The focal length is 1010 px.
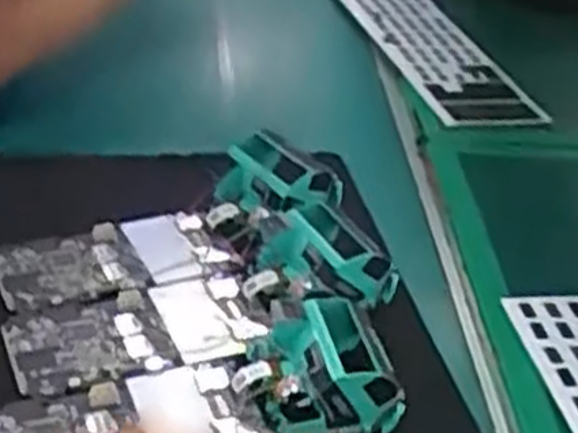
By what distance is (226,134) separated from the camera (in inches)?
40.54

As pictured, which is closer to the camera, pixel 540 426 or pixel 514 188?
pixel 540 426

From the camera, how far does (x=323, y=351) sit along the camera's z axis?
477mm

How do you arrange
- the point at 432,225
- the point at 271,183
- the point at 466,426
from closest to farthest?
the point at 466,426, the point at 271,183, the point at 432,225

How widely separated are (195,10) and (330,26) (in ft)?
0.532

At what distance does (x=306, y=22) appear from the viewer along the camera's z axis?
985mm

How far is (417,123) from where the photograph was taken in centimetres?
79.7

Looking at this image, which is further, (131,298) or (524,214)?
(524,214)

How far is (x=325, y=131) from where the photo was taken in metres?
0.892

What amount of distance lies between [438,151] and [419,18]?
204 millimetres

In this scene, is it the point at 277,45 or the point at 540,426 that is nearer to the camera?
the point at 540,426

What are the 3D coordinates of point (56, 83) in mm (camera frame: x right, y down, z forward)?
(-262, -150, 1153)

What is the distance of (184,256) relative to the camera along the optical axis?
589 millimetres

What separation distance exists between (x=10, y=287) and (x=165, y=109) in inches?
22.02

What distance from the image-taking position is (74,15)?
90.4 centimetres

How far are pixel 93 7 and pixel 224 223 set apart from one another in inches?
14.76

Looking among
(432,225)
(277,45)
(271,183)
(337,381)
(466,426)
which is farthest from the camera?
(277,45)

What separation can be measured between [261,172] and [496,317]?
6.43 inches

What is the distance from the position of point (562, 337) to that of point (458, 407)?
7.5 centimetres

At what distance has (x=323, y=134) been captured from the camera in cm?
89.3

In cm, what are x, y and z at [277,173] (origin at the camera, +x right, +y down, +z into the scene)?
(-0.7, -2.5, 59.3)

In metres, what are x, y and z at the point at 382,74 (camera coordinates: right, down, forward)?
(0.084, -0.128, 0.895)

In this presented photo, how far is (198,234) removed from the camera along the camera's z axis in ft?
1.975
